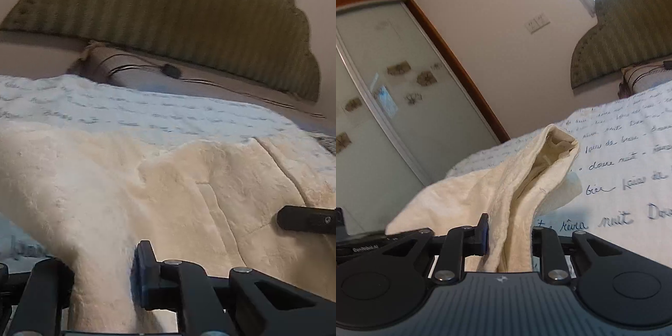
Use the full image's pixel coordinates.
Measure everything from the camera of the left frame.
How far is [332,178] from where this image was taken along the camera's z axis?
66.3 cm

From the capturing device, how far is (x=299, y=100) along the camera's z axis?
6.759ft

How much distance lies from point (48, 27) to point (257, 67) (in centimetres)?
121.2

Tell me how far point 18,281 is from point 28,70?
1.369 meters

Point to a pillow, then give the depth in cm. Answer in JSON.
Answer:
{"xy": [139, 72], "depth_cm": 106.2}

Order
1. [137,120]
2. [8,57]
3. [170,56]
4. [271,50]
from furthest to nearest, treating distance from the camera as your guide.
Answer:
[271,50], [170,56], [8,57], [137,120]

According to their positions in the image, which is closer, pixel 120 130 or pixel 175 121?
pixel 120 130

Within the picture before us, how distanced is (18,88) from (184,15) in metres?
1.149

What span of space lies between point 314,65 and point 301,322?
92.10 inches

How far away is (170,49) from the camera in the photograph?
1496 millimetres

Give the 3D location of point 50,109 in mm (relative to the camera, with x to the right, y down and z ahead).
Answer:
(-179, -91, 467)

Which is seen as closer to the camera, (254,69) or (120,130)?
(120,130)

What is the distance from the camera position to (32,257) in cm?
22.8

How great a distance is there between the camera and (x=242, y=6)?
1.532 metres

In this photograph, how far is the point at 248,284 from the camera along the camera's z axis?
0.089m

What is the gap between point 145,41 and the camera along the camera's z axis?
141.2cm

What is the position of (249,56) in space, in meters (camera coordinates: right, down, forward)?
(0.482, -0.636, 1.734)

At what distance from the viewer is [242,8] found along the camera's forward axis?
154.0 centimetres
